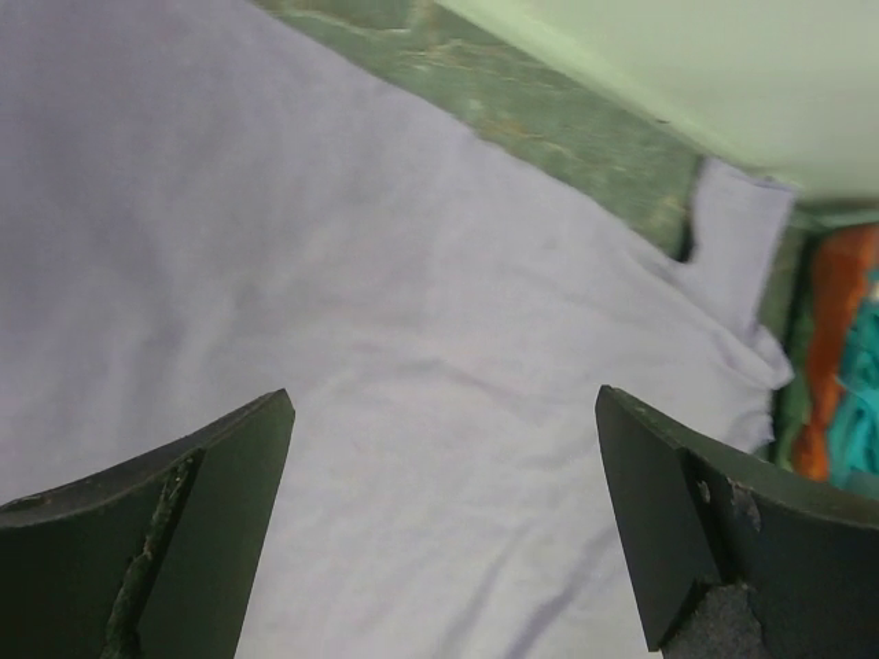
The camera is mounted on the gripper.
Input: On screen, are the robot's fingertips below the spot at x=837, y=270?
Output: Yes.
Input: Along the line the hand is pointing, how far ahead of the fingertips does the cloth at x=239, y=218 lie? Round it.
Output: Approx. 0.08 m.
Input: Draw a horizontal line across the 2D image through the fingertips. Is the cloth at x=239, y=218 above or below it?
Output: The cloth at x=239, y=218 appears above the fingertips in the 2D image.
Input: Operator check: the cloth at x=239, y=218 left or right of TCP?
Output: Going by the photo, left.
